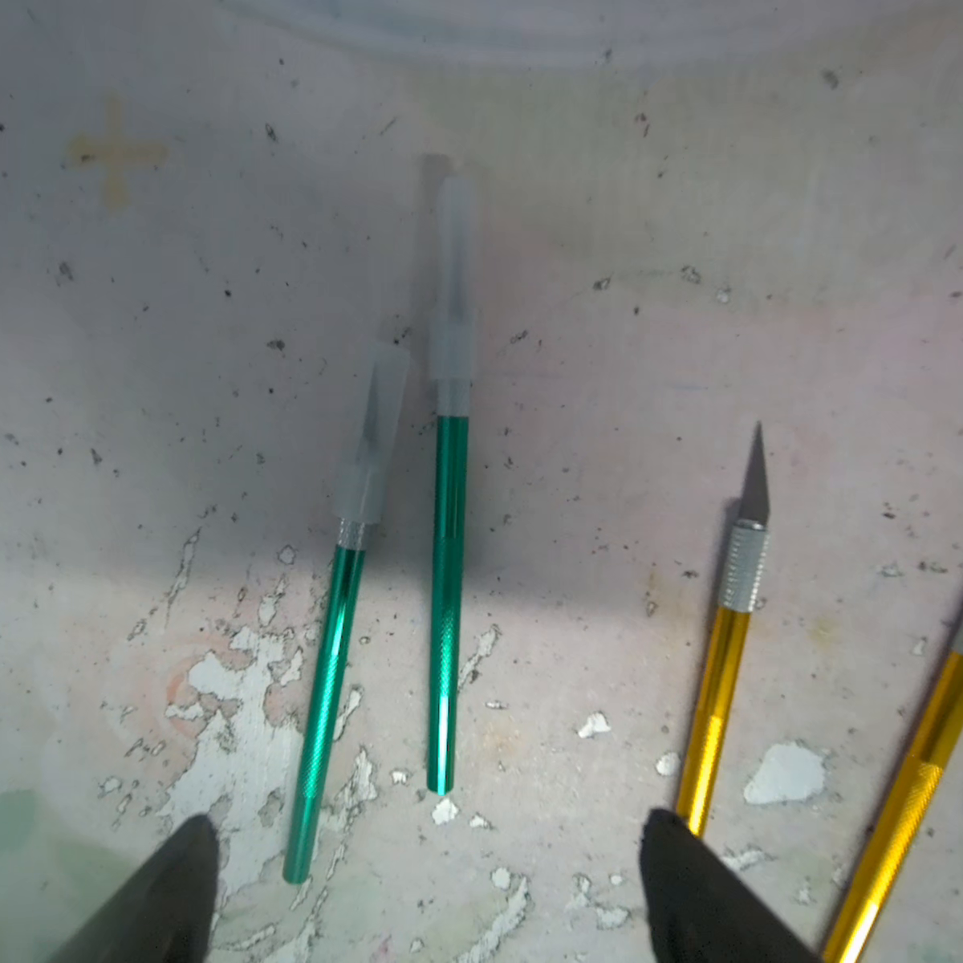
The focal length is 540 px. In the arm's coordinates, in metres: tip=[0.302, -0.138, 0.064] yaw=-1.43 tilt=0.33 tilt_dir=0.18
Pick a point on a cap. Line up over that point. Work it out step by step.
Cap: pixel (455, 284)
Spot straight below the gripper: (431, 687)
Offset right in the image ≈ 0.007 m
Offset up in the image ≈ 0.096 m
Image right, in the arm's axes = (cos(yaw), sin(yaw)) = (cos(-1.43), sin(-1.43)) = (0.140, -0.990)
Image up, in the arm's axes = (-sin(yaw), cos(yaw)) = (0.990, 0.140)
Move = offset right × image right + offset up × image up = 0.007 × (0.140, -0.990) + 0.096 × (0.990, 0.140) = (0.096, 0.007) m
Target = tip + move = (0.302, -0.138) + (0.096, 0.007) = (0.398, -0.131) m
Distance to move = √(0.096² + 0.007²) = 0.096 m
Lined up before moving (within 0.02 m)? 0.096 ≥ 0.02, so no
